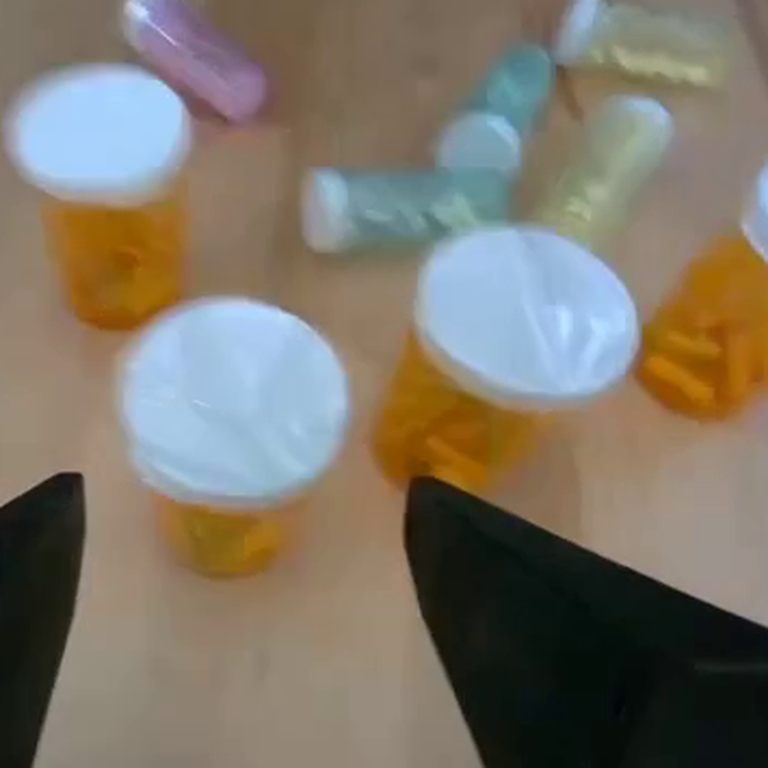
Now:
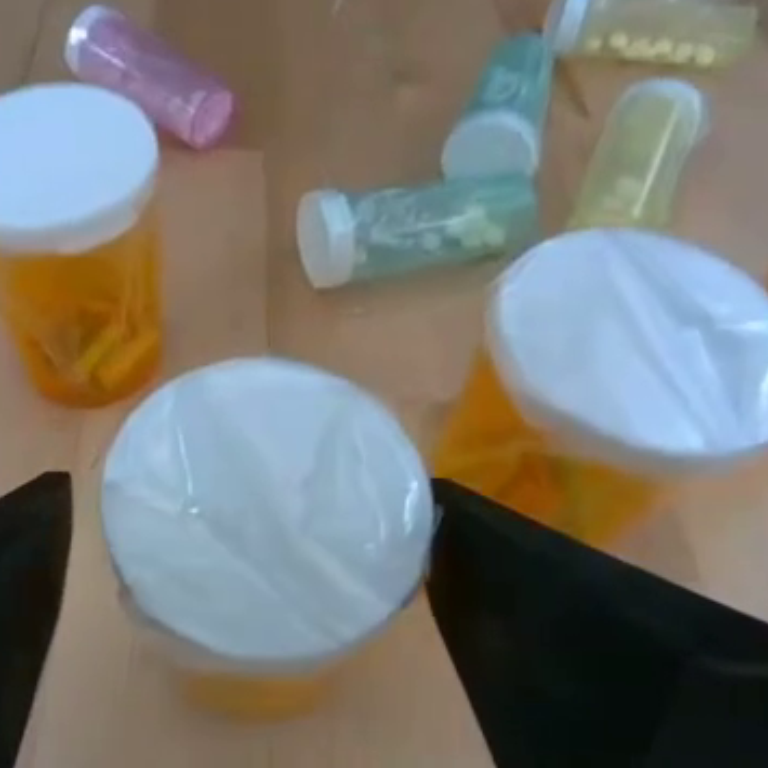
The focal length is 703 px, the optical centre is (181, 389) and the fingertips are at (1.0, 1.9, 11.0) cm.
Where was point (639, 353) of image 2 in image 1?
[516, 321]
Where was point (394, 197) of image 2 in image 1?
[386, 182]
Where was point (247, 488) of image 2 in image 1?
[223, 389]
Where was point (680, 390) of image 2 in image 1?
[538, 347]
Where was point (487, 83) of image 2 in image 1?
[492, 84]
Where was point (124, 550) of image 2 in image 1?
[136, 418]
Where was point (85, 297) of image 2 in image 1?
[123, 243]
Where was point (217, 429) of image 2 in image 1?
[208, 349]
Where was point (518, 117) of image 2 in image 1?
[503, 122]
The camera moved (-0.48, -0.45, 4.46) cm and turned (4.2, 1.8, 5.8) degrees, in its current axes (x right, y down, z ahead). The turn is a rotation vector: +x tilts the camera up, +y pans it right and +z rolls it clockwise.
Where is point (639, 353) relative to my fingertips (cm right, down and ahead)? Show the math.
Match in image 1: (516, 321)
Lens distortion: small
With the camera's turn undone = (516, 321) rotated by (-4.2, -1.8, -5.8) degrees = (482, 342)
Parallax in x = 482 − 639 = -157 px
Pixels from centre = 482 − 181 = 301 px
Depth = (focal length × move right − pixels from centre × move ahead) / parallax = (703 × (-0.48) − 301 × 4.46) / (-157) = (-337.44 − 1342.46) / (-157) = -1679.9 / (-157) = 10.7 cm
Right of the camera = (x − centre x) × depth / focal length = (639 − 181) × 10.7 / 703 = 7.0 cm
Down from the camera = (y − centre y) × depth / focal length = (353 − 389) × 10.7 / 703 = -0.5 cm
Offset = (right, down, depth) − fingertips = (7.0, -0.5, 10.7) − (1.0, 1.9, 11.0) = (6.0, -2.4, -0.3) cm
Between the fingers? no
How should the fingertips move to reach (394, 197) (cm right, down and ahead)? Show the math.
Match in image 1: (386, 182)
Lens distortion: small
With the camera's turn undone = (386, 182) rotated by (-4.2, -1.8, -5.8) degrees = (340, 220)
Parallax in x = 340 − 394 = -54 px
Pixels from centre = 340 − 181 = 159 px
Depth = (focal length × move right − pixels from centre × move ahead) / parallax = (703 × (-0.48) − 159 × 4.46) / (-54) = (-337.44 − 709.14) / (-54) = -1046.58 / (-54) = 19.4 cm
Right of the camera = (x − centre x) × depth / focal length = (394 − 181) × 19.4 / 703 = 5.9 cm
Down from the camera = (y − centre y) × depth / focal length = (197 − 389) × 19.4 / 703 = -5.3 cm
Offset = (right, down, depth) − fingertips = (5.9, -5.3, 19.4) − (1.0, 1.9, 11.0) = (4.9, -7.2, 8.4) cm
Between the fingers? no
